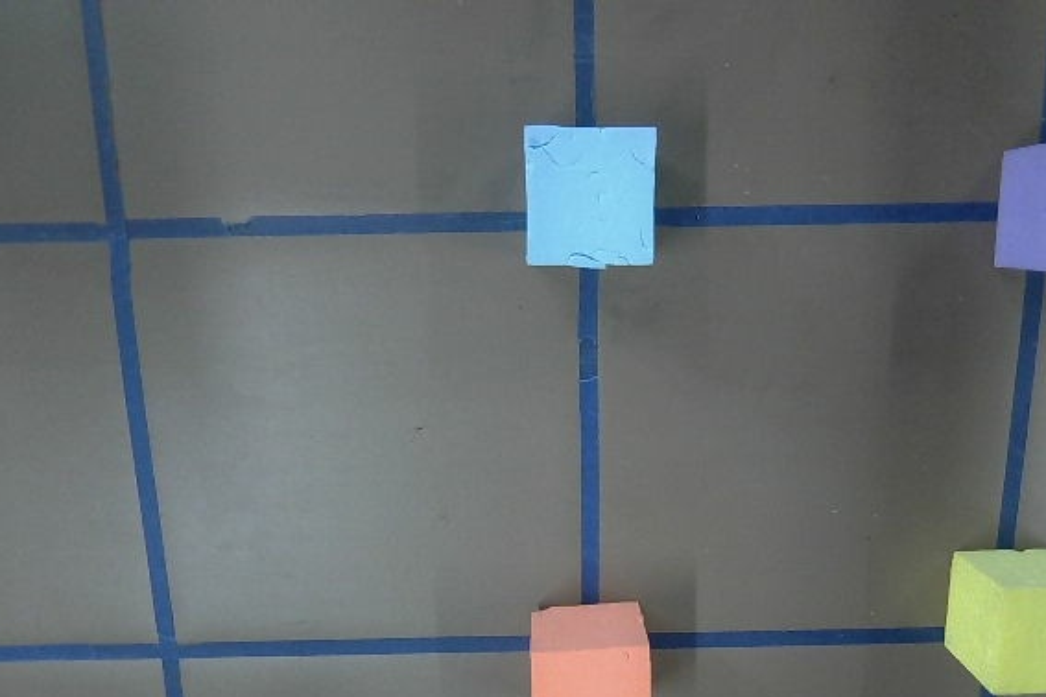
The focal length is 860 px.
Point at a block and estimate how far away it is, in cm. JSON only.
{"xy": [591, 176], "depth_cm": 38.4}
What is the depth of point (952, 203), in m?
0.445
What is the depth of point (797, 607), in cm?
49.5
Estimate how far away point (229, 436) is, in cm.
46.9
